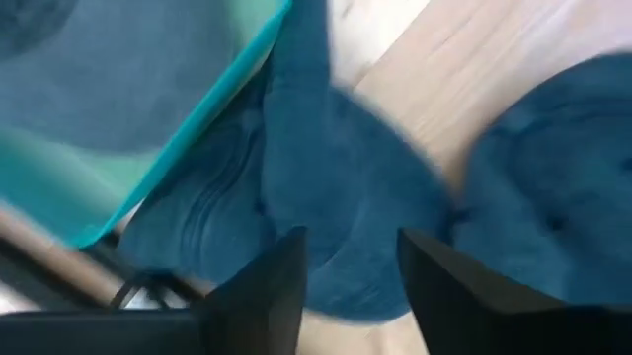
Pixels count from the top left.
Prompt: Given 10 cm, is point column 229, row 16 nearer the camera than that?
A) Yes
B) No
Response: B) No

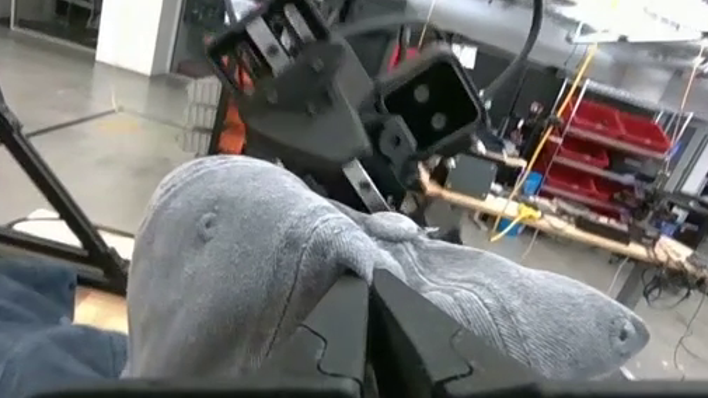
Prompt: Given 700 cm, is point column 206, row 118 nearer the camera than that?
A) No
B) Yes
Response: B) Yes

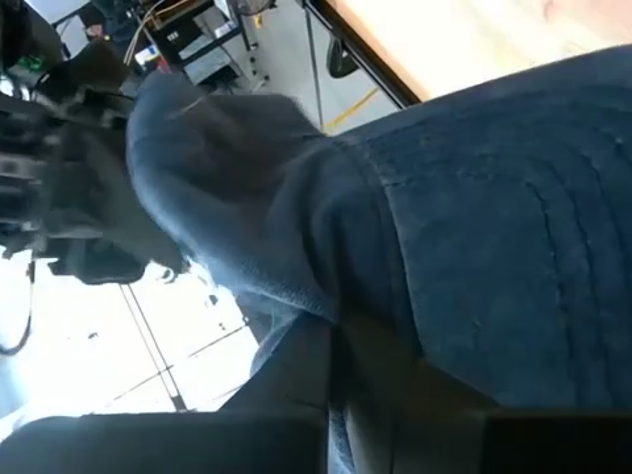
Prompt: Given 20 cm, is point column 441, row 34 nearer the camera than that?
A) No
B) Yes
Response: A) No

